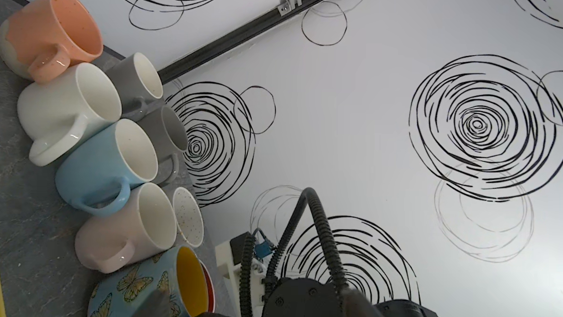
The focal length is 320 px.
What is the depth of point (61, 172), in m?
0.39
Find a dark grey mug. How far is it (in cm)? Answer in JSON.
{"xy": [160, 122], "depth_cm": 49.2}
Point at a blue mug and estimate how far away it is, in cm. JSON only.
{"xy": [113, 164], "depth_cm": 36.7}
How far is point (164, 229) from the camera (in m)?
0.42
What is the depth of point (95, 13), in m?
0.61
